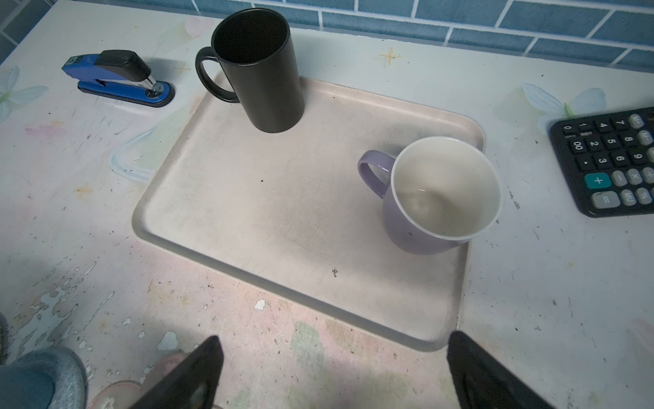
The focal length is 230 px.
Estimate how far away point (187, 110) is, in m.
0.344
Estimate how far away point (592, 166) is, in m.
0.265
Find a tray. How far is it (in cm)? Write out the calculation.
Location: (262, 205)
Edges: (284, 297), (362, 91)
Span in pixels = sqrt((362 - 284)^2 + (297 - 91)^2) = 220 px
True span: about 27.3 cm
Distance from the camera = focal length * true span / span in pixels = 230 * 27.3 / 220 = 28.5 cm
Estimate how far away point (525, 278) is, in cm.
24.5
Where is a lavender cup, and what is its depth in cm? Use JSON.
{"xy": [441, 203], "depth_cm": 27.1}
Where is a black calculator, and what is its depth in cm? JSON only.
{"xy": [603, 145], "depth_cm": 27.0}
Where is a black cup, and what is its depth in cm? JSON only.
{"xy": [250, 47], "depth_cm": 27.7}
